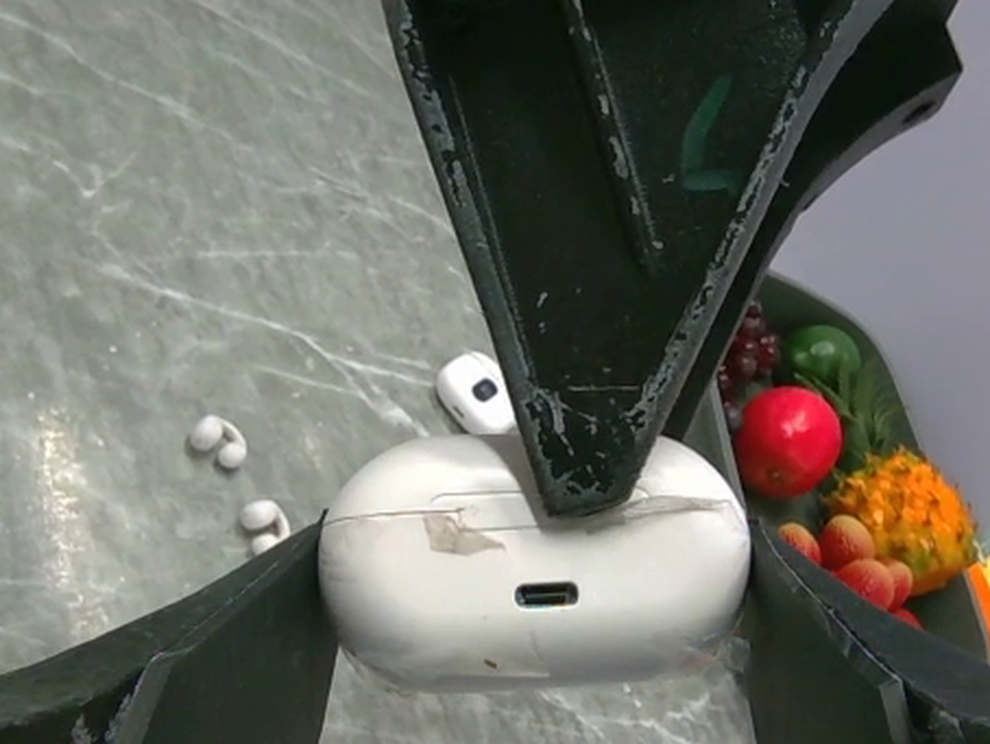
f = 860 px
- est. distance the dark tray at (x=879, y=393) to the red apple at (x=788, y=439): 17.5 cm
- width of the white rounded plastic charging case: 3.1 cm
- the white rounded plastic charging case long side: 6.4 cm
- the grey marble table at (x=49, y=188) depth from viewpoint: 42.7 cm
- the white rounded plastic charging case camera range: 12.3 cm
